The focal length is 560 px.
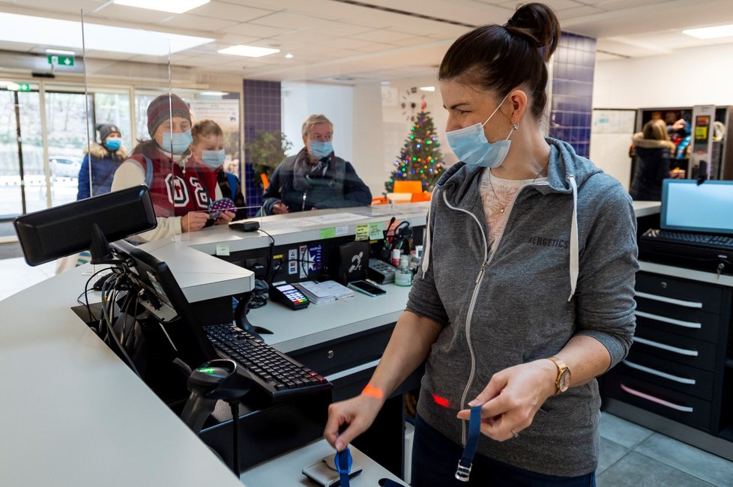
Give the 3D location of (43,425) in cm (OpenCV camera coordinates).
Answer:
(-49, 27, 84)

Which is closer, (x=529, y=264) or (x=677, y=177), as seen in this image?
(x=529, y=264)

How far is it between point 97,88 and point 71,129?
3.28 ft

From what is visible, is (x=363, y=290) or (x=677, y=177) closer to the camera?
(x=363, y=290)

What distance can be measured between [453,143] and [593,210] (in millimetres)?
339

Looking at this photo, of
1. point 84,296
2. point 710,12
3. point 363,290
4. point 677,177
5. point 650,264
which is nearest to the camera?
point 84,296

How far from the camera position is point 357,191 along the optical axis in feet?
11.1

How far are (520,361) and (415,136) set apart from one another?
17.9ft

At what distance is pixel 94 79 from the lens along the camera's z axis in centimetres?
857

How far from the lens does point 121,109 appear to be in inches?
320

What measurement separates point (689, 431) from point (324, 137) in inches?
98.3

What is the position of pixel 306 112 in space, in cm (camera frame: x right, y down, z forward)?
(-36, -80, 341)

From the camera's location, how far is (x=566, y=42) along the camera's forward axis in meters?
6.10

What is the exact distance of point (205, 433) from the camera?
1.17 metres

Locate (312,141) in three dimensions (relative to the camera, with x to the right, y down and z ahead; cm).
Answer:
(-32, -59, 325)

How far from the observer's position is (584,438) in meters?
1.08

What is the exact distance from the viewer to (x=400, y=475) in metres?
2.15

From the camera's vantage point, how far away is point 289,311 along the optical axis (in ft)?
7.01

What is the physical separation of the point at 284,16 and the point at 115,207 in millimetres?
4901

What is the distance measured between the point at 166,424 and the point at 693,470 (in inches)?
105

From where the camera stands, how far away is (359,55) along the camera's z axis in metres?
8.23

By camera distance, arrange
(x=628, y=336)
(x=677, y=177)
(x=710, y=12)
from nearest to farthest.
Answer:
(x=628, y=336) → (x=710, y=12) → (x=677, y=177)

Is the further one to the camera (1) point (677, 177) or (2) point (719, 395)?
(1) point (677, 177)
